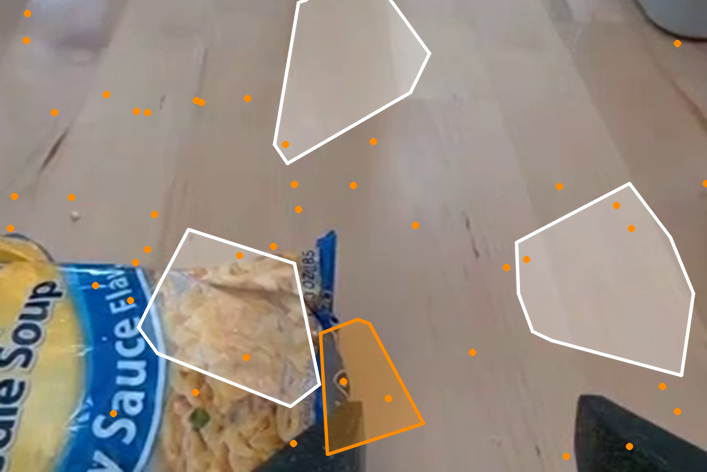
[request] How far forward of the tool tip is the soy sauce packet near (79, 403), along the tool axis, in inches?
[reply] around 1.2 inches
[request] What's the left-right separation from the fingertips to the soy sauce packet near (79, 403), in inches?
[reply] left 3.3 inches
